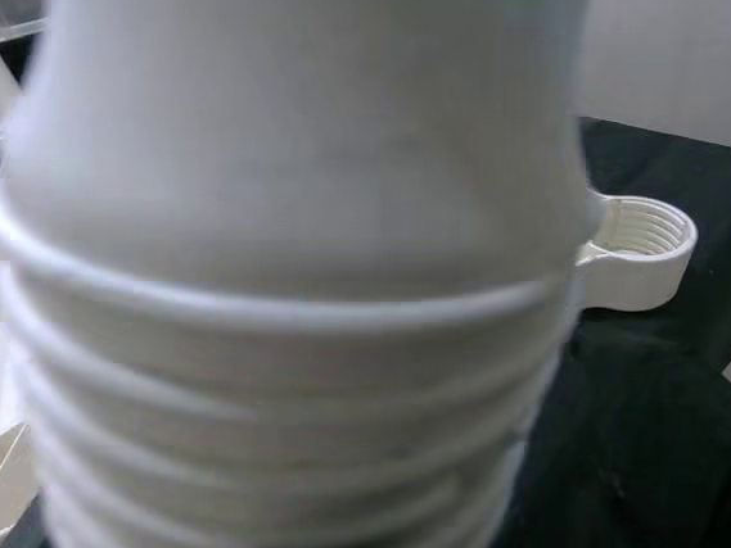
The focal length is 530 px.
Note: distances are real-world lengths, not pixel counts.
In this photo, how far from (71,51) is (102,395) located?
0.033 meters

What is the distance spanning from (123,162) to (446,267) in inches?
1.27

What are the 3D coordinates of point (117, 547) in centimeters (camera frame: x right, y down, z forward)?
(-2.4, 2.7, 5.3)

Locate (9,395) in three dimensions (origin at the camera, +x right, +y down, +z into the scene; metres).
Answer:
(-0.185, 0.063, 0.279)

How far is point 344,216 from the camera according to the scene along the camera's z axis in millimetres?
50

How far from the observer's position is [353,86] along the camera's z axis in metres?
0.048

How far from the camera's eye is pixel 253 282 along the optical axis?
49mm

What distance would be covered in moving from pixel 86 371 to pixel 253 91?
30mm

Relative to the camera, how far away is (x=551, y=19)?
75mm

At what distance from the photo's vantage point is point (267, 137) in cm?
4.9

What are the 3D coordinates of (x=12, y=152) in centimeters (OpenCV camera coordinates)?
(-3.8, -1.3, 5.7)

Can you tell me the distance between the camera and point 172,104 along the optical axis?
0.049 m

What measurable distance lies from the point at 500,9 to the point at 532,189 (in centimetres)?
2.5

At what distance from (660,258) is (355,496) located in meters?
0.234

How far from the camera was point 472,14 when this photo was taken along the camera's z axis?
57 mm

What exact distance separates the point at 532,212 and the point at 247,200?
0.134 ft

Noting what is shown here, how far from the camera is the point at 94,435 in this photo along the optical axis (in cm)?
5.0

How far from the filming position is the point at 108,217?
4.8 centimetres
